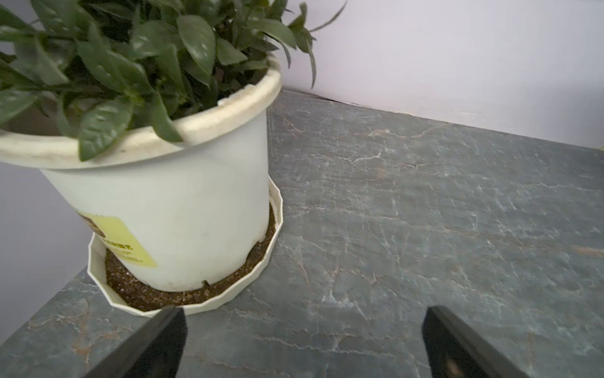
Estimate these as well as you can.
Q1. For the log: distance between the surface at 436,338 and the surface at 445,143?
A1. 32.8 centimeters

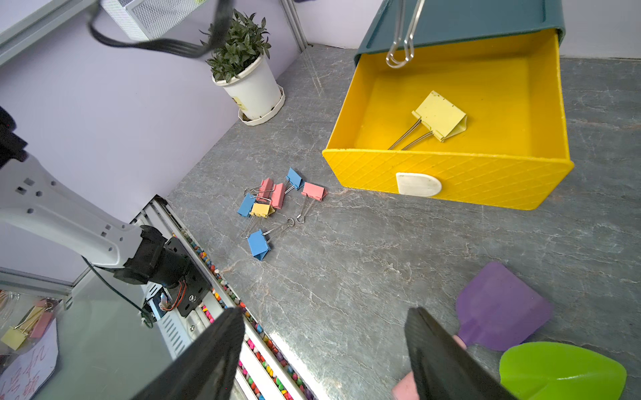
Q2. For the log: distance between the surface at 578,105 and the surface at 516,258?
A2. 29.0 centimeters

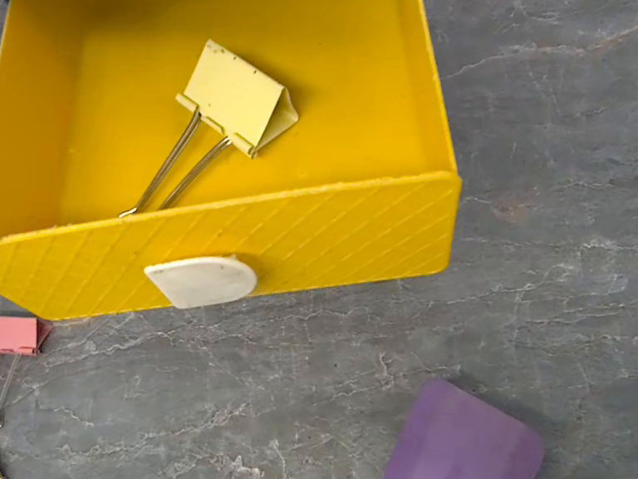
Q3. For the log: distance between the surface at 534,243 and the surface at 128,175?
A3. 27.7 centimeters

